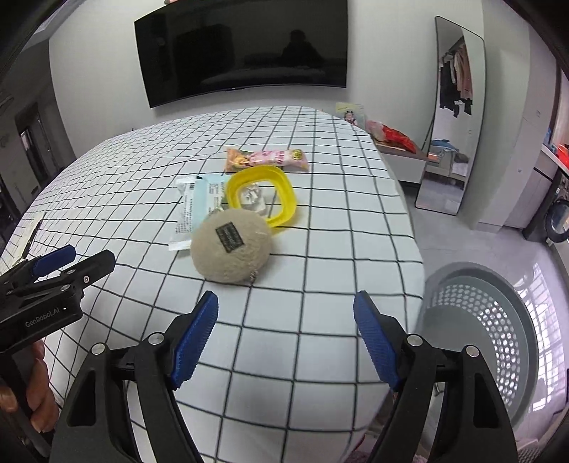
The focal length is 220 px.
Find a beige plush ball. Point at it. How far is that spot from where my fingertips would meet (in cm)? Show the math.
Where the fingertips would meet: at (287, 303), depth ≈ 12.9 cm
Beige plush ball: at (231, 246), depth ≈ 16.8 cm
Forward = object depth − fingertip depth = 16.8 − 12.9 = 3.9 cm
Right of the fingertips ≈ -4.4 cm
Down from the fingertips ≈ -3.4 cm
Total distance = √(forward² + right² + down²) = √(3.9² + (-4.4)² + (-3.4)²) = 6.8 cm
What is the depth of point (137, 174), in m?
0.36
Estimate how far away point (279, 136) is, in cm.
41.8
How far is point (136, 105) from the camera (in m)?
1.21
